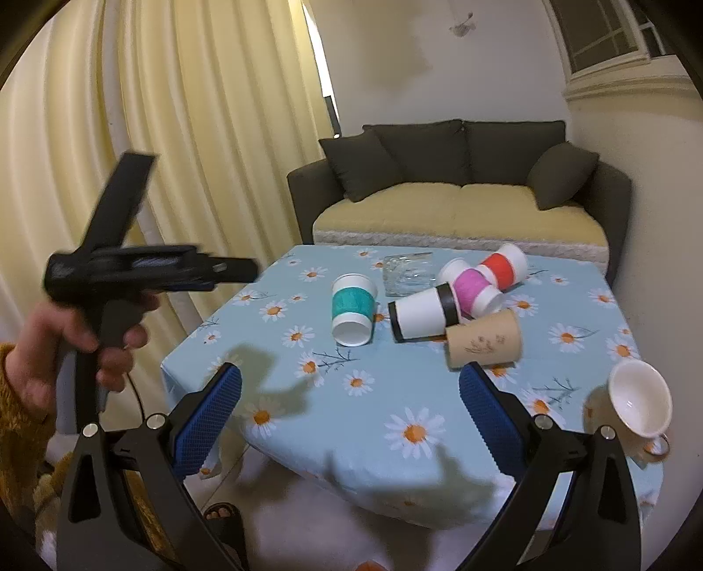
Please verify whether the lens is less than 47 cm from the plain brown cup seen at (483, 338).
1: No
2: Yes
2

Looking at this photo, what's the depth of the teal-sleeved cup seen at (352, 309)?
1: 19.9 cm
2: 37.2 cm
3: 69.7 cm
2

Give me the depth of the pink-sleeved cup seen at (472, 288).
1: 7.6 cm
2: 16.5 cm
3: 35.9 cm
3

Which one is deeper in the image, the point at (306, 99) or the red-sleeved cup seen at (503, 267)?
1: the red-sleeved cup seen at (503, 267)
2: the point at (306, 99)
2

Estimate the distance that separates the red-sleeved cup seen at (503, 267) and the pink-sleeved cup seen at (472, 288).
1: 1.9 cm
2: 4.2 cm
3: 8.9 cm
3

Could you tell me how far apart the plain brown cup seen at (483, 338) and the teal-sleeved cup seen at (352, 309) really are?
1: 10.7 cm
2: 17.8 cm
2

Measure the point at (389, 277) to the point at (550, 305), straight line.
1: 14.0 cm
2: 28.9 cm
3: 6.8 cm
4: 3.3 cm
2

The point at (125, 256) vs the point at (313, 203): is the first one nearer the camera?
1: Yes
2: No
1

